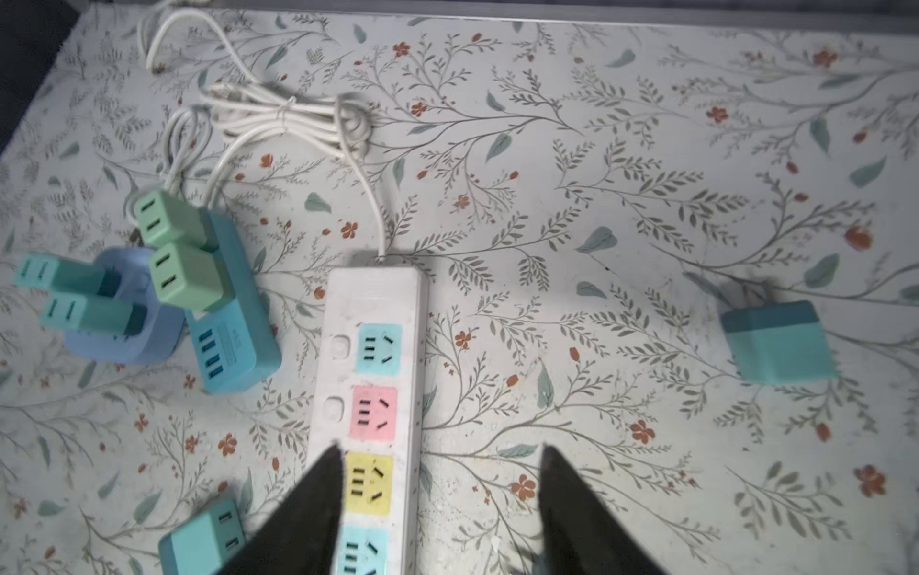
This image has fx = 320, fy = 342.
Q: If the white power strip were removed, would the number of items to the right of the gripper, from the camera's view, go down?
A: no
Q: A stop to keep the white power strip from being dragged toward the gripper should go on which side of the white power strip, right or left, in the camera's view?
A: right
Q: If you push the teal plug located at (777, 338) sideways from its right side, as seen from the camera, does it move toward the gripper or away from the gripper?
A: toward the gripper
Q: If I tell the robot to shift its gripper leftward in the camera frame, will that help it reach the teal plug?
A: no
